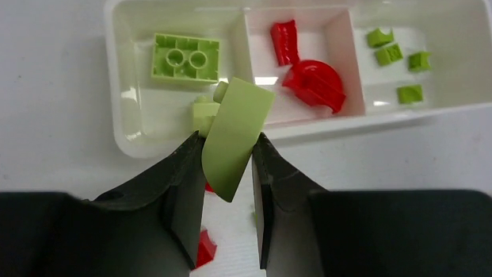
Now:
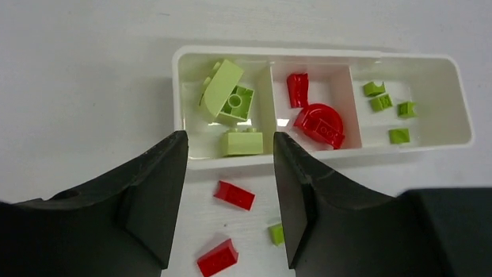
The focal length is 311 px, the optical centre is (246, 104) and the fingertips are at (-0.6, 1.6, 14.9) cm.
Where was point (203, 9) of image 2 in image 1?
out of view
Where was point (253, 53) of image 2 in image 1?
out of view
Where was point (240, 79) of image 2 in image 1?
[206, 33]
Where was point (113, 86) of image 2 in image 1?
[43, 50]
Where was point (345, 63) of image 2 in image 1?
[343, 5]
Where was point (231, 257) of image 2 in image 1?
[206, 253]
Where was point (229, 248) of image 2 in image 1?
[203, 242]
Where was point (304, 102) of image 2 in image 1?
[293, 58]
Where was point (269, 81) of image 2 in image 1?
[244, 33]
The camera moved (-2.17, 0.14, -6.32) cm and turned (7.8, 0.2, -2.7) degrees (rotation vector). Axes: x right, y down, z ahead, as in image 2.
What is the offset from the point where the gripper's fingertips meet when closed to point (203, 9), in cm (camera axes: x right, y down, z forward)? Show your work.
Same point in image 1: out of view, so can't triangulate
Depth ≈ 33.1 cm
Right of the camera = (x − centre x) × depth ÷ focal length = (203 − 246) × 33.1 ÷ 311 = -4.6 cm
Down from the camera = (y − centre y) × depth ÷ focal length = (9 − 104) × 33.1 ÷ 311 = -10.1 cm
Offset = (right, down, depth) − fingertips = (-4.6, -10.1, 33.1) − (-0.6, 1.6, 14.9) = (-4.0, -11.7, 18.2) cm
Between the fingers? no
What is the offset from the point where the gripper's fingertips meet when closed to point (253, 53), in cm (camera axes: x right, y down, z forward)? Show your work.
Same point in image 1: out of view, so can't triangulate
Depth ≈ 26.5 cm
Right of the camera = (x − centre x) × depth ÷ focal length = (253 − 246) × 26.5 ÷ 311 = 0.6 cm
Down from the camera = (y − centre y) × depth ÷ focal length = (53 − 104) × 26.5 ÷ 311 = -4.3 cm
Offset = (right, down, depth) − fingertips = (0.6, -4.3, 26.5) − (-0.6, 1.6, 14.9) = (1.2, -5.9, 11.6) cm
Between the fingers? no
